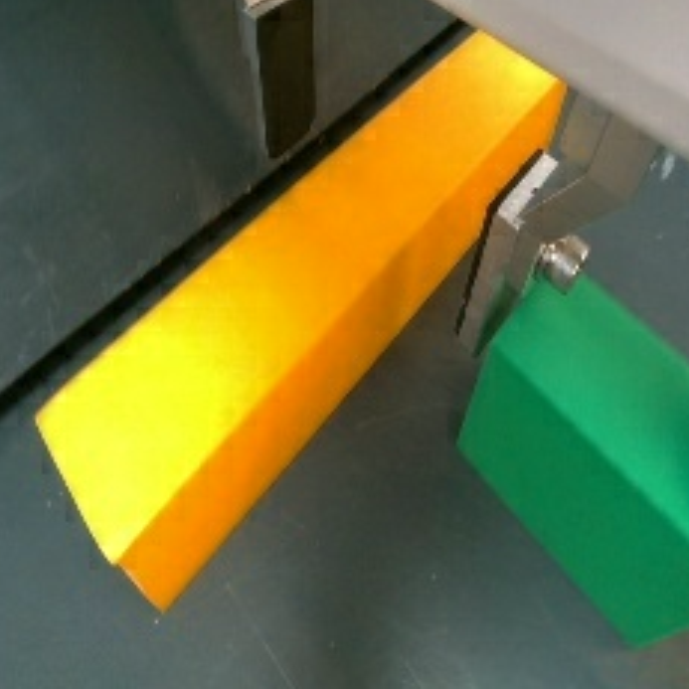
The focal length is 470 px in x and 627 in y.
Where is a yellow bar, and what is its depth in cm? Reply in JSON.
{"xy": [162, 442], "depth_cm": 10.7}
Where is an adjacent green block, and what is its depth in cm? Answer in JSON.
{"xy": [606, 442], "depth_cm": 9.8}
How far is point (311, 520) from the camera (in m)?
0.136
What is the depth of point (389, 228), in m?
0.138
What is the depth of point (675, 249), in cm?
18.5
